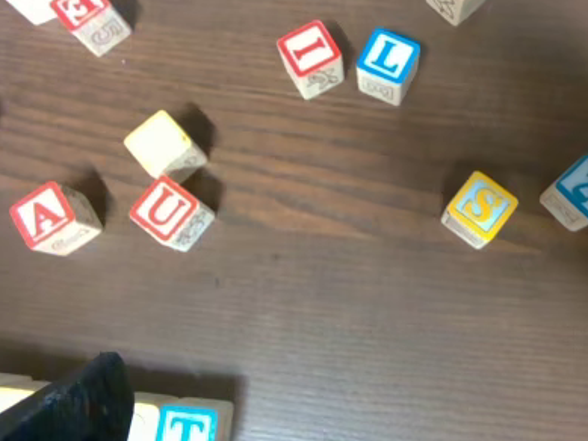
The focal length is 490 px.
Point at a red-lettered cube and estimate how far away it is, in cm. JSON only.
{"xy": [55, 216], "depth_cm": 27.5}
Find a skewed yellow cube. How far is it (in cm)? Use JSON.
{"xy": [481, 209], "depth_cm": 26.9}
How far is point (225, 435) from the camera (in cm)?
26.4
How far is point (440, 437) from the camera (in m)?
0.270
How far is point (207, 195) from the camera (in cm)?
30.7
